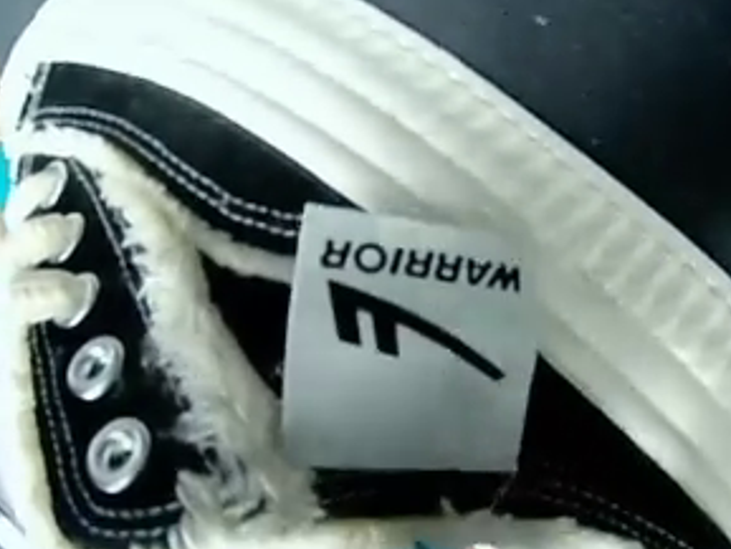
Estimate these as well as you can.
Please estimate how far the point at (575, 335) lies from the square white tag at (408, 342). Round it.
1 inch

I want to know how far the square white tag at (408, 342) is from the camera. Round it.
3 inches

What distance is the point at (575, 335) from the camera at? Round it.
3 inches

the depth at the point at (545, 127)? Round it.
3 inches

